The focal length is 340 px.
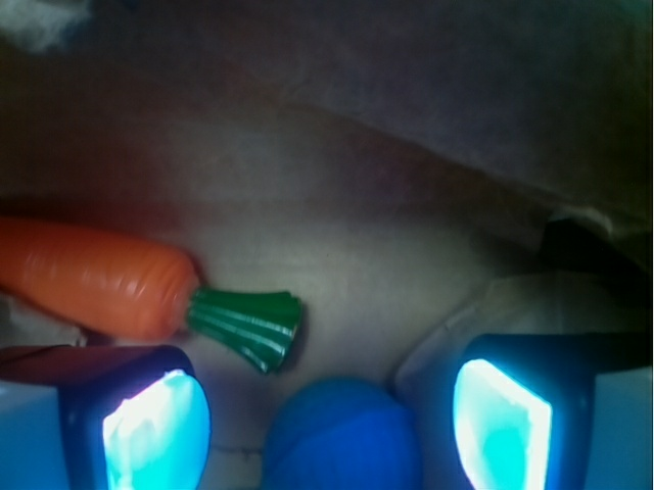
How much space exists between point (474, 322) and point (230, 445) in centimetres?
8.6

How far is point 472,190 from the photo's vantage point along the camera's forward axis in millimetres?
100

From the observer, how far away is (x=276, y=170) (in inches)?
3.91

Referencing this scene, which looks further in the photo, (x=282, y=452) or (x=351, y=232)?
(x=351, y=232)

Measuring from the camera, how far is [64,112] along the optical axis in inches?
3.09

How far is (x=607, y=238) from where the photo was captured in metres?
0.09

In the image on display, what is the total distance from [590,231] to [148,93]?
124mm

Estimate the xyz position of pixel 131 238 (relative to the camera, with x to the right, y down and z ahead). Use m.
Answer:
(-0.052, -0.003, 0.097)

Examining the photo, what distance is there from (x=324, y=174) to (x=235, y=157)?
2.6cm

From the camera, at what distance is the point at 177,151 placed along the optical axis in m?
0.09

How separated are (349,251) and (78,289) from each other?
0.08 metres

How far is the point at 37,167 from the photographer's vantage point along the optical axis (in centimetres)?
9.1

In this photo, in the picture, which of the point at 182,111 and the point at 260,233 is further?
the point at 260,233

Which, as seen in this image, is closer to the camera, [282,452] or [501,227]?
[282,452]

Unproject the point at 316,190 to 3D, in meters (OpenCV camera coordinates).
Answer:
(0.002, -0.018, 0.103)

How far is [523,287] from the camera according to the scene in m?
0.10

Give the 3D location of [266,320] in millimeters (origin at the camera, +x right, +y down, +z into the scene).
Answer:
(-12, 19, 93)

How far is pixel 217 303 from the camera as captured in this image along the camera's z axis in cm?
9.4

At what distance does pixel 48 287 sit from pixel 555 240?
148mm

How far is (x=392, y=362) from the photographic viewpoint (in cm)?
10.6

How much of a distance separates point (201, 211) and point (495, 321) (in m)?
0.10
